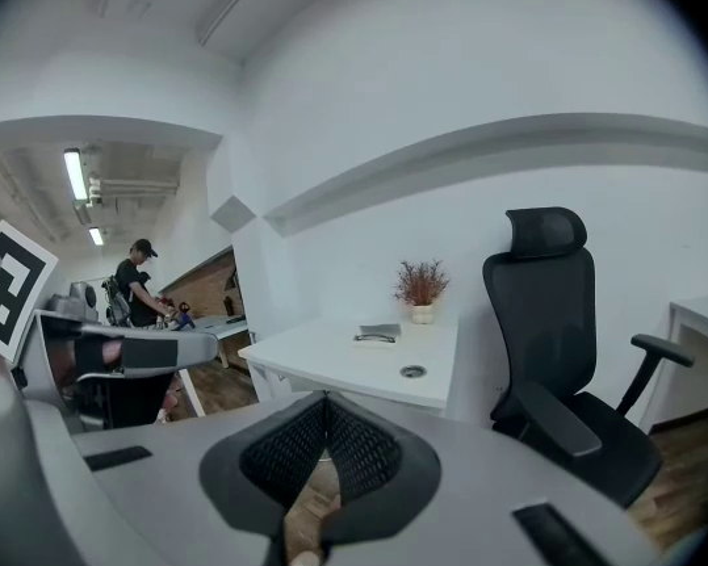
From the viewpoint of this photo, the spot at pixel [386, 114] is 0.727 m away.
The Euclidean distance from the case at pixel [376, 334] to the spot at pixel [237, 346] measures 2.139 m.
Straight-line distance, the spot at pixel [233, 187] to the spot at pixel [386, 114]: 0.969 m.
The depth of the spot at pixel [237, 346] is 2.100 m.
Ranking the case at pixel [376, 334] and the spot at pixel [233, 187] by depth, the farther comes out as the spot at pixel [233, 187].
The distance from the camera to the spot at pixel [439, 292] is 0.781 m.
